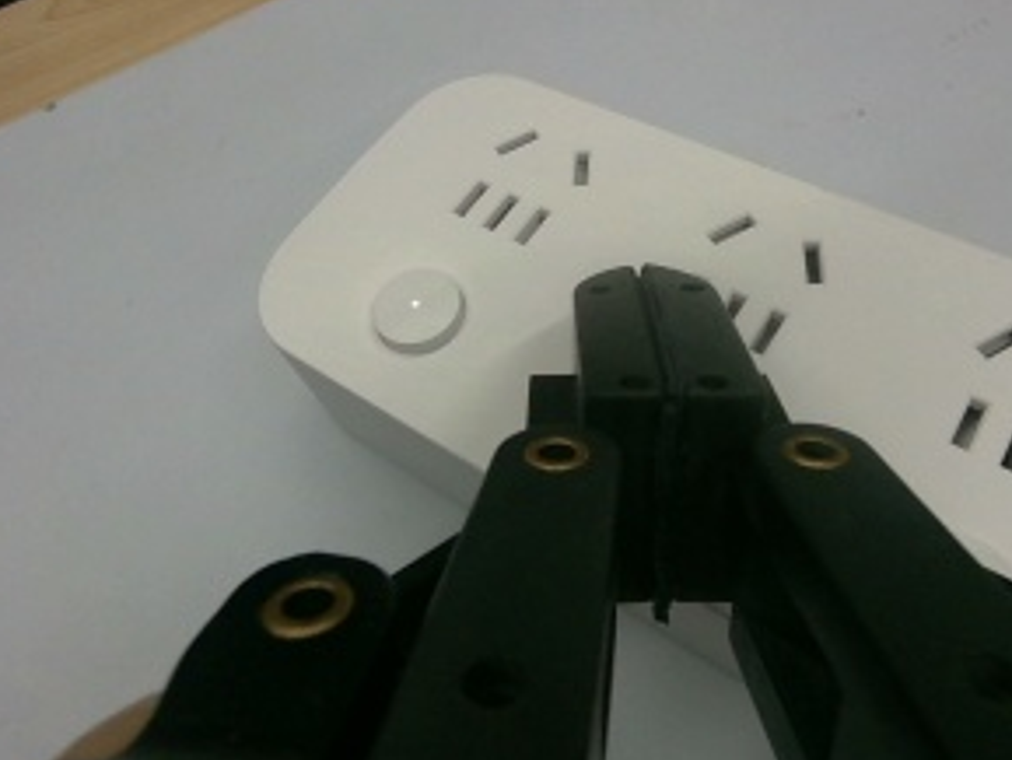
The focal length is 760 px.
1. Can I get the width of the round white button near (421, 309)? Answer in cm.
Roughly 1.6 centimeters.
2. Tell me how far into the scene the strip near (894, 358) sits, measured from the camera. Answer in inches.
It's 4.4 inches away.
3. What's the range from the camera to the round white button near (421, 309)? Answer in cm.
The round white button near (421, 309) sits about 12.4 centimeters away.
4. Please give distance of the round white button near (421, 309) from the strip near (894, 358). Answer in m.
Looks like 0.073 meters.
